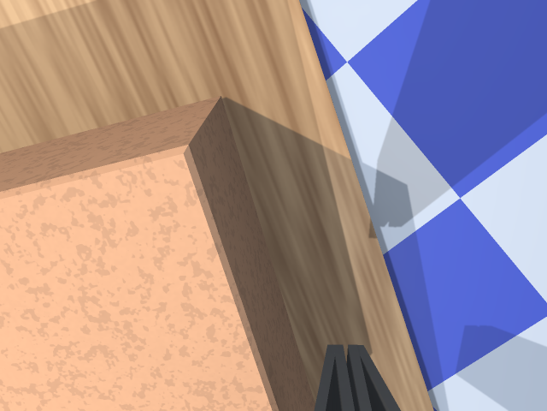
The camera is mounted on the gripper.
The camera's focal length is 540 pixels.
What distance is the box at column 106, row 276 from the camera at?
Estimated at 76 mm.

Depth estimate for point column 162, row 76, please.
It's about 98 mm away.

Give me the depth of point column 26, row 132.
Point column 26, row 132 sits about 103 mm away.

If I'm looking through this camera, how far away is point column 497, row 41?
Roughly 95 mm from the viewpoint.

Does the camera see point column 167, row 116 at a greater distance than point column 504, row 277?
no

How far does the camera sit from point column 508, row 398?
I'd say 125 mm.

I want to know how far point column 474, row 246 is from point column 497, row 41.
About 41 mm.

